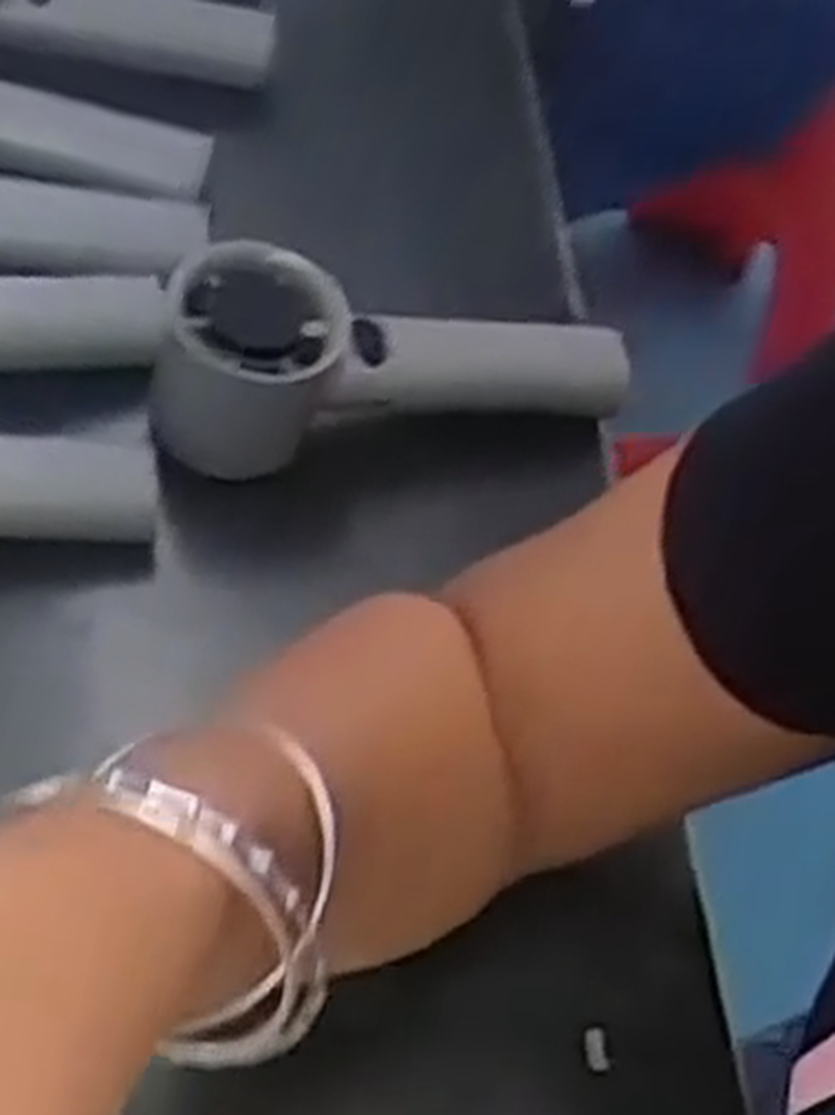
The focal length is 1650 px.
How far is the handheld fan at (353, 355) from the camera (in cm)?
54.4
